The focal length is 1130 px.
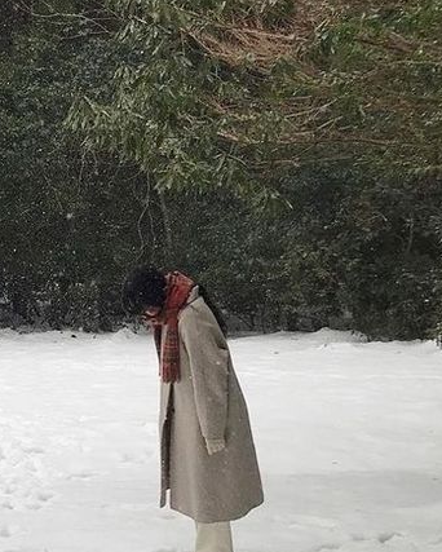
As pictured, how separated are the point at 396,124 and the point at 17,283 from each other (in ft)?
37.1

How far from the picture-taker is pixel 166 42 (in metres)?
8.22

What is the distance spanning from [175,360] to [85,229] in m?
13.2

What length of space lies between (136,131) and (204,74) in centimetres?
68

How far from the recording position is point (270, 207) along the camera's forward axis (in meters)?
9.49

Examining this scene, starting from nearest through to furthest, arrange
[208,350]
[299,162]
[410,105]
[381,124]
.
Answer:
[208,350]
[410,105]
[381,124]
[299,162]

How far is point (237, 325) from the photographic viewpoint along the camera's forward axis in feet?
66.0

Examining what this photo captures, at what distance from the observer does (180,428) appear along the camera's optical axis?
573 cm

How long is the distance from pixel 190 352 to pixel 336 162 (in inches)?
439

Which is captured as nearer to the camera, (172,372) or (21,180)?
(172,372)

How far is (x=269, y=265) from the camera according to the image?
18.0 metres

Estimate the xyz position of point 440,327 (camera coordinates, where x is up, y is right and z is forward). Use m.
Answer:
(-0.45, 1.96, 10.46)

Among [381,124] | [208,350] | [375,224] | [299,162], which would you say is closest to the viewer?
[208,350]

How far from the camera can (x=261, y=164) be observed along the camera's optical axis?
11900mm

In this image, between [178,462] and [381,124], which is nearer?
[178,462]

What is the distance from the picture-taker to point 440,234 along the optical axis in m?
16.8

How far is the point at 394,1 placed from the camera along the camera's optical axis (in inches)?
275

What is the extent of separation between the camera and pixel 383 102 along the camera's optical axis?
7.85 meters

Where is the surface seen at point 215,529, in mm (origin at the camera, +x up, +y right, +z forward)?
(-1216, -34, 5649)

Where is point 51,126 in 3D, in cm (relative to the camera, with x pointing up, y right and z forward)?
(241, -275, 1805)

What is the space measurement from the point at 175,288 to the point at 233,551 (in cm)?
141

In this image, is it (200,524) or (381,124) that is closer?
(200,524)

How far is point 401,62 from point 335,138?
11.3ft
